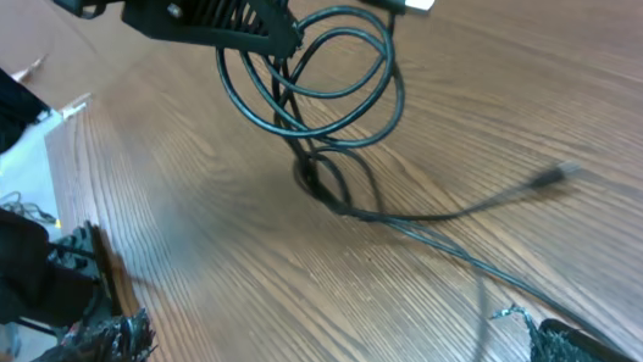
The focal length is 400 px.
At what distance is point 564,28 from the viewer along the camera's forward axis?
46.4 cm

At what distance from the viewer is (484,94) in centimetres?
45.3

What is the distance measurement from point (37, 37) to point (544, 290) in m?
0.937

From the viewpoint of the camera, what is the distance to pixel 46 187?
2415mm

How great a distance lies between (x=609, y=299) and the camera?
0.288 metres

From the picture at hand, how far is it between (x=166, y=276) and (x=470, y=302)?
35.5 cm

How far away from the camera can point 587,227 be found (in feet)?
1.063

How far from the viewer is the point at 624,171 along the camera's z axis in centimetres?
33.8

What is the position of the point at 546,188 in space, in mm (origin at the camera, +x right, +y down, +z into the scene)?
(211, 7, 359)

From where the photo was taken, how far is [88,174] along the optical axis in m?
0.704

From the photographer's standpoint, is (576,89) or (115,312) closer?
(576,89)

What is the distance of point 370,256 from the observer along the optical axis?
0.393 meters

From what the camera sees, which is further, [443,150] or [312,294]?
[443,150]

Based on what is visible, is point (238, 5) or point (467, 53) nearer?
point (238, 5)

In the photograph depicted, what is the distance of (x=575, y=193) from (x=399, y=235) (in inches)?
6.51

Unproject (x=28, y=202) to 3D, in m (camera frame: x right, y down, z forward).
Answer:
(-1.708, 0.130, 2.392)

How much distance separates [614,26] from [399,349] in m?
0.432

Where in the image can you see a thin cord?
(481,340)
